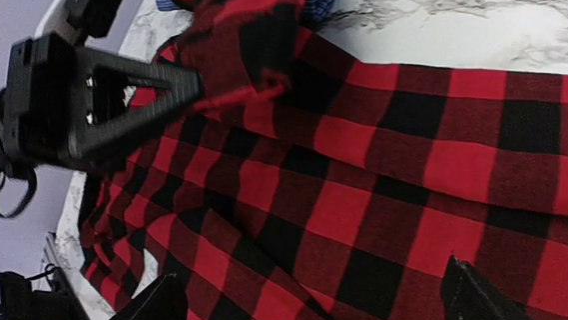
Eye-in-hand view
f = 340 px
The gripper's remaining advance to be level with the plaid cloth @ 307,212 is 134 millimeters.
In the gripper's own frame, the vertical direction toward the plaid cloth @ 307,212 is down.
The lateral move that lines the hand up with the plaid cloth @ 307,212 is 3 millimeters to the right.
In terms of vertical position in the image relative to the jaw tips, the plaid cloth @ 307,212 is further up.
